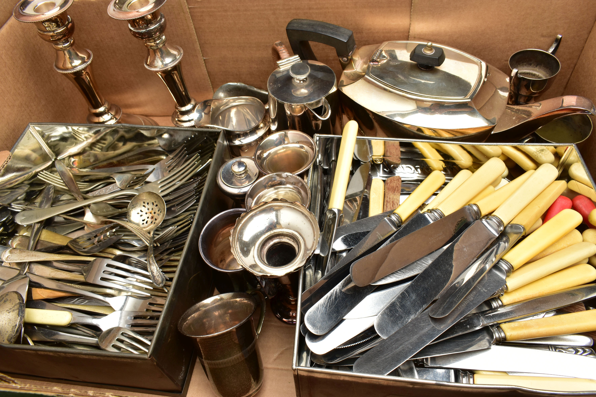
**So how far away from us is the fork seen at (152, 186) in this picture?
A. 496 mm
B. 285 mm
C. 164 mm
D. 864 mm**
A

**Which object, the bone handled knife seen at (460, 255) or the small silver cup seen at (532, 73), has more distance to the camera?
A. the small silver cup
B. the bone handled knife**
A

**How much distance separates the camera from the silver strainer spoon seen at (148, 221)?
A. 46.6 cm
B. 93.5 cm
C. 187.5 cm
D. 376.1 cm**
A

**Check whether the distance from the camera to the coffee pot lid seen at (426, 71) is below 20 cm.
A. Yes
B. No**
B

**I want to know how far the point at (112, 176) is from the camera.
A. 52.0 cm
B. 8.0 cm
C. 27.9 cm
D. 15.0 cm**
A

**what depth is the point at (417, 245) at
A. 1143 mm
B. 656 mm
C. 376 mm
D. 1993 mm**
C

